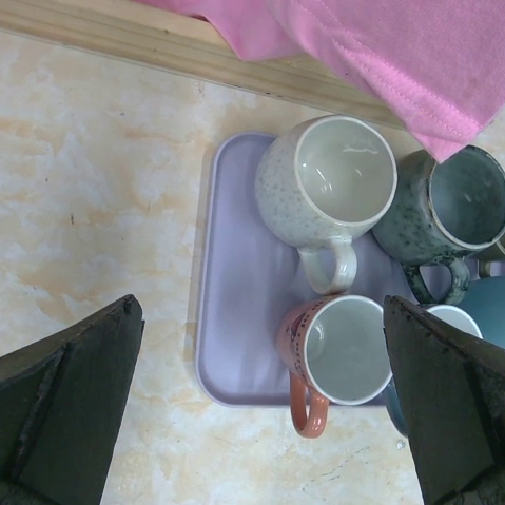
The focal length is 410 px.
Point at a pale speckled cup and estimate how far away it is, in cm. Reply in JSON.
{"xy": [326, 178], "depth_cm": 34.5}
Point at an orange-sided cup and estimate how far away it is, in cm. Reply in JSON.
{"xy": [331, 343], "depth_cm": 33.2}
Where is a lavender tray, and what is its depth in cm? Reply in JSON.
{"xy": [253, 279], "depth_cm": 33.9}
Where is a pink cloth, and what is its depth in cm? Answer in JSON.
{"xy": [446, 62], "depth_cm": 14.6}
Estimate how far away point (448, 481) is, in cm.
9.7
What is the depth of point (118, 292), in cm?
31.0
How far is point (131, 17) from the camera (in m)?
0.28
